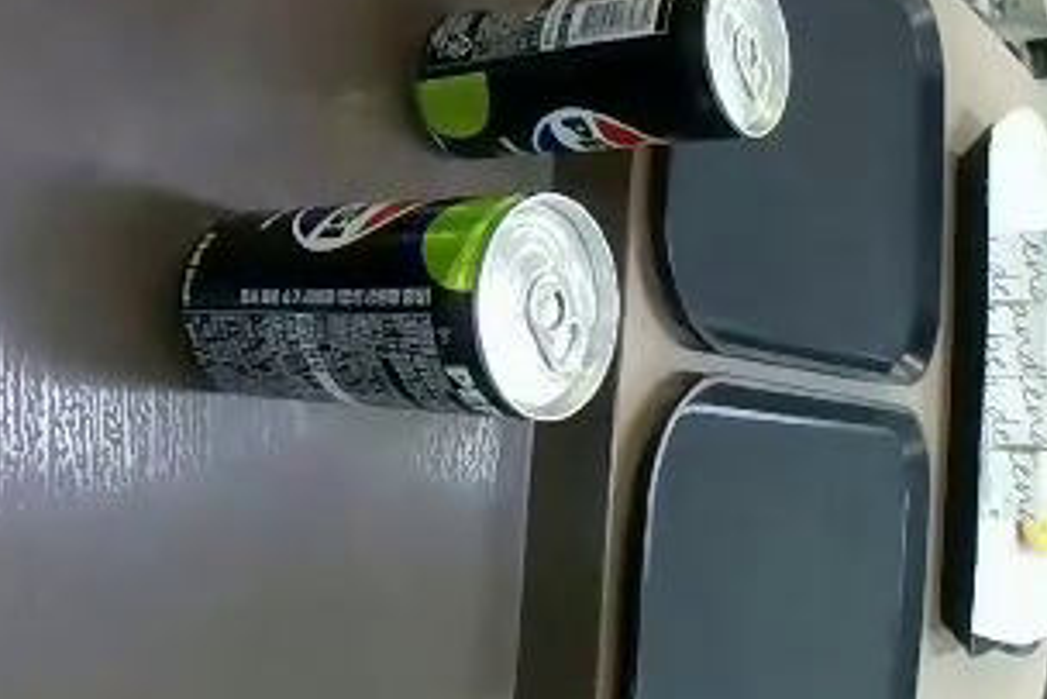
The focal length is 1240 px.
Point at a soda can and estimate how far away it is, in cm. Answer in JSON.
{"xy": [666, 60], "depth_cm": 34.3}
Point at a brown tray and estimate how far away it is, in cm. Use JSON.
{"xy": [146, 587], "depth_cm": 32.2}
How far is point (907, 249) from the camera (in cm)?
78.0
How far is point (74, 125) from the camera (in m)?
0.294
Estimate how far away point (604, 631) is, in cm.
47.5
